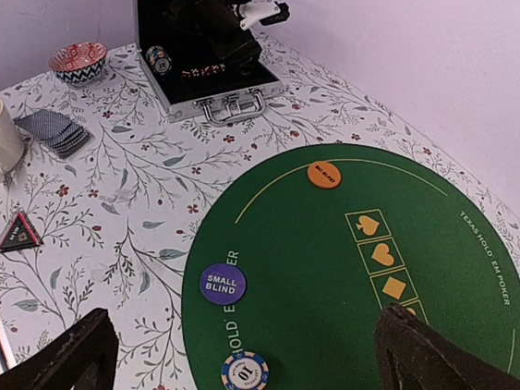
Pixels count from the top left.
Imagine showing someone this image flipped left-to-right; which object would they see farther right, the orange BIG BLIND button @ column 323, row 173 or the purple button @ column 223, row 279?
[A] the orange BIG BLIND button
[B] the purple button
B
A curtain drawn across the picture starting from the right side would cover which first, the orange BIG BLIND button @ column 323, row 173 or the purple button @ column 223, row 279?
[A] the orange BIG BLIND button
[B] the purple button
A
